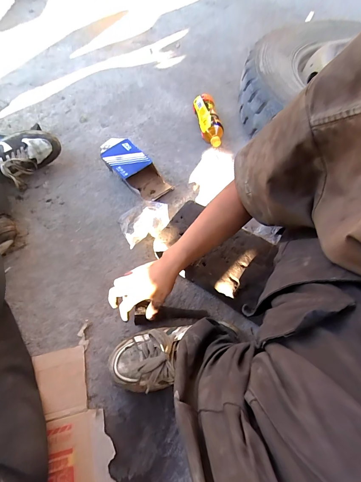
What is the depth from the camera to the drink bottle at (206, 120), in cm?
83.0
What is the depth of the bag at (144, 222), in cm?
68.0
